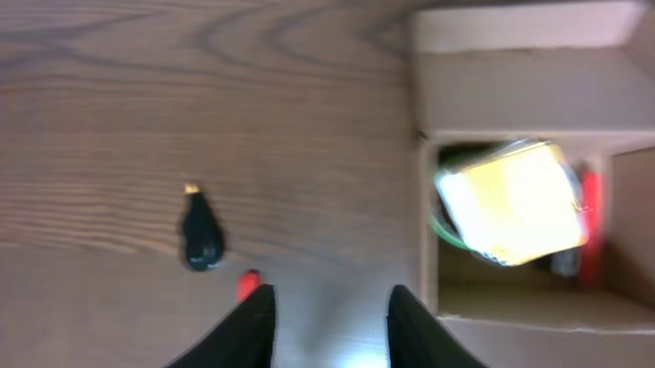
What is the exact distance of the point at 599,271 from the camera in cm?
31.8

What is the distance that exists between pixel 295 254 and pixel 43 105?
0.378 m

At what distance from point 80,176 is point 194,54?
20.8cm

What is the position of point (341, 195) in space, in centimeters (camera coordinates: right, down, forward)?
(1.2, 1.2, 35.9)

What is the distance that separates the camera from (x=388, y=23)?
1.180 feet

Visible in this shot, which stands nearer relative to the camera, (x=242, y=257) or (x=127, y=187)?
(x=242, y=257)

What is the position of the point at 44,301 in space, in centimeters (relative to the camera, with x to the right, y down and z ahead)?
(-35.4, 14.5, 40.8)

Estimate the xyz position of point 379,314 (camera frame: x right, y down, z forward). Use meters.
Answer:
(0.052, 0.137, 0.349)

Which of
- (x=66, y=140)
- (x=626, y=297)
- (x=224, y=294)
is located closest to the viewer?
(x=626, y=297)

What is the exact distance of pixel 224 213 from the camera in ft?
1.241

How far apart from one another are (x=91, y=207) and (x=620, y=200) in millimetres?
566

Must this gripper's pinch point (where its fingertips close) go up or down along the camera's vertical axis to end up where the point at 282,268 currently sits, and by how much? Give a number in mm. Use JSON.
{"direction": "down", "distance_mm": 59}

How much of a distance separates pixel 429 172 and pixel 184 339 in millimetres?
332

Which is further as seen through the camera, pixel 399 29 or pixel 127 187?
pixel 127 187

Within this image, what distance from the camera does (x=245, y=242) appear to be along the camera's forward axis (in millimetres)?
373

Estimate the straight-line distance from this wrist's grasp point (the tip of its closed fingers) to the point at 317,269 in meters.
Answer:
0.271

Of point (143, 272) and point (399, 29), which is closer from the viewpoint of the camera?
point (399, 29)

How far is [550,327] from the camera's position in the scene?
235 millimetres

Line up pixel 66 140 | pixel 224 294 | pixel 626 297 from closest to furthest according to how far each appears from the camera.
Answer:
1. pixel 626 297
2. pixel 224 294
3. pixel 66 140

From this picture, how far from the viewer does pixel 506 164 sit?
0.801ft

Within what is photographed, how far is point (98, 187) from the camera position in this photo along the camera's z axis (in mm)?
404

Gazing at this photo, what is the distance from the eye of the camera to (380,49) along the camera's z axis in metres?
0.360

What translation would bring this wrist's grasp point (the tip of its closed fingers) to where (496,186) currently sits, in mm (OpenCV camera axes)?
(124, -32, 149)

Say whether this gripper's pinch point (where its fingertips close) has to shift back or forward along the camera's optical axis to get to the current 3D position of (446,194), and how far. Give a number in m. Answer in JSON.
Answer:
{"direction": "forward", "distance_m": 0.154}

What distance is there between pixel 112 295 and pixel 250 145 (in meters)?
0.248

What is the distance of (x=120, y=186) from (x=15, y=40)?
249 mm

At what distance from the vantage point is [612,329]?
0.776 feet
